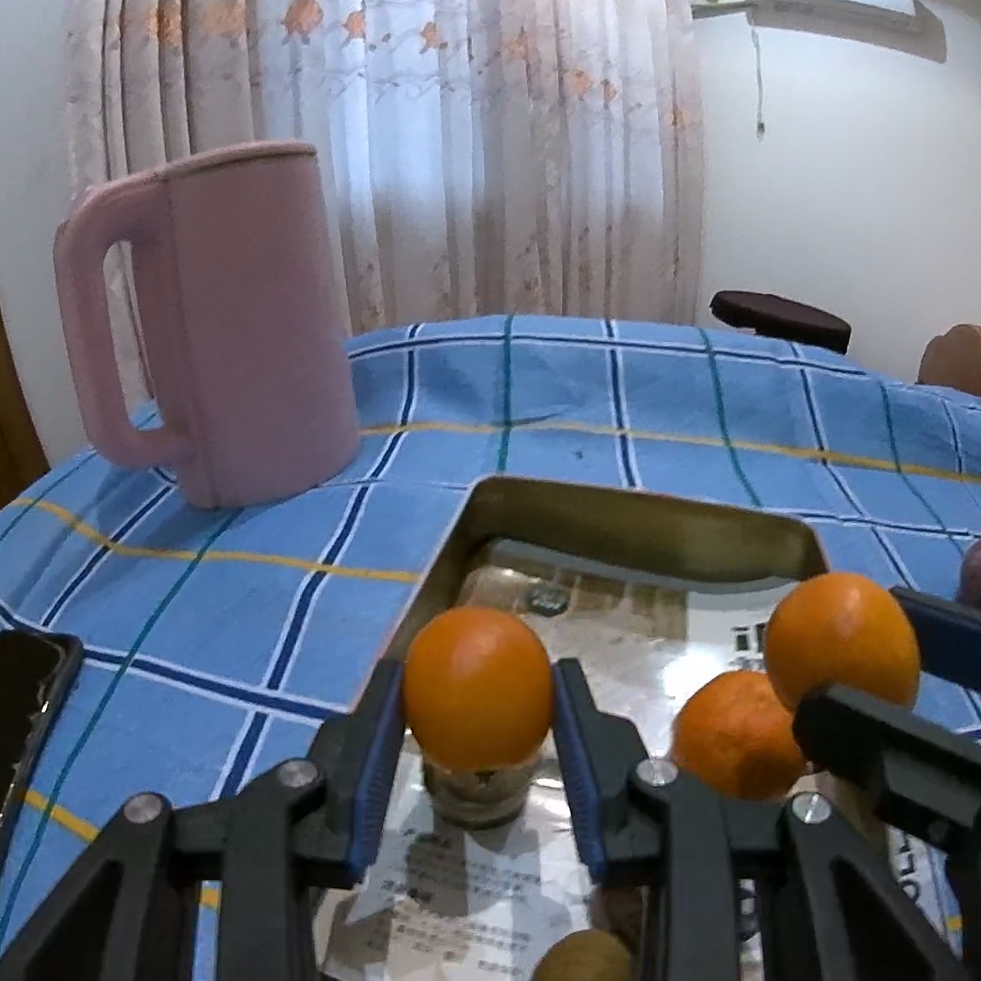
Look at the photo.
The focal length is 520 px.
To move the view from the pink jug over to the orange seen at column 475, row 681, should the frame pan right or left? Right
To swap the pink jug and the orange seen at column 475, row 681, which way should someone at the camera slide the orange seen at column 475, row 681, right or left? Left
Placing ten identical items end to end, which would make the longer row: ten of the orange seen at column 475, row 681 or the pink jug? The pink jug
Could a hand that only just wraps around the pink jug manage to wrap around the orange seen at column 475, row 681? Yes
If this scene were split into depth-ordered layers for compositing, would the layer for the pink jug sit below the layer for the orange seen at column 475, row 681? Yes
